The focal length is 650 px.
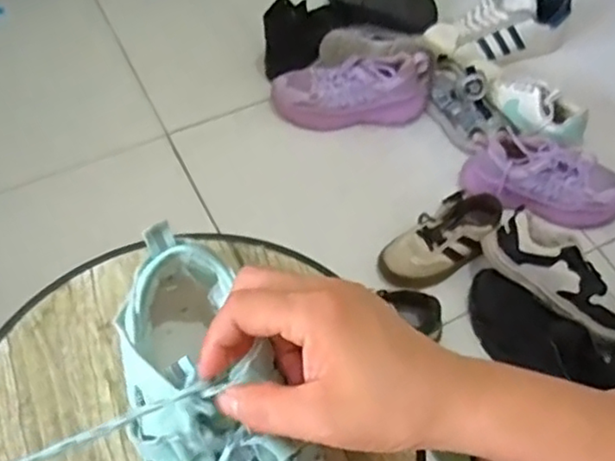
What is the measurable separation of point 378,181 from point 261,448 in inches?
29.67

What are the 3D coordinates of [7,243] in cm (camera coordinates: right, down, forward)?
(-44.2, 1.8, 96.9)

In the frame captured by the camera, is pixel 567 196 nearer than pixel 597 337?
No

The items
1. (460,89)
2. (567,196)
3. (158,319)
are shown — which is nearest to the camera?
(158,319)

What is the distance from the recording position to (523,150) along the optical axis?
975 millimetres

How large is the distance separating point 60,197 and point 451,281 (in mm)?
615

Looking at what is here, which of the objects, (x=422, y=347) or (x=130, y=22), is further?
(x=130, y=22)

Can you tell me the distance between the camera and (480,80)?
1.054 m

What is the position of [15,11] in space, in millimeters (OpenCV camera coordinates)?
(-547, -411, 1234)

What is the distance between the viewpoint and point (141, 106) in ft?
3.671

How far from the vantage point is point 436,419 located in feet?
0.928

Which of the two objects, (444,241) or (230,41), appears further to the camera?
(230,41)

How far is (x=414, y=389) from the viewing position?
28.1cm

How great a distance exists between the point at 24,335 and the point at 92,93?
79.2 centimetres

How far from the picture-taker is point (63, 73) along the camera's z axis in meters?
1.159

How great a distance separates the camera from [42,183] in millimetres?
1035

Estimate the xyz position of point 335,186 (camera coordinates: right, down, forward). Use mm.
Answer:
(46, -72, 1047)

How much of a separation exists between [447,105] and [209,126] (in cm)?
40.4

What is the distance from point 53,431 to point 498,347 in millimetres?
609

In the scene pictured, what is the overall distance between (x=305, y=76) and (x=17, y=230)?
508mm

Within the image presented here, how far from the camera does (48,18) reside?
1234 millimetres

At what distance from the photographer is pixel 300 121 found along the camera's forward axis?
1088 millimetres

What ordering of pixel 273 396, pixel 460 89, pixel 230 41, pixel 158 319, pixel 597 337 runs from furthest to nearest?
pixel 230 41, pixel 460 89, pixel 597 337, pixel 158 319, pixel 273 396
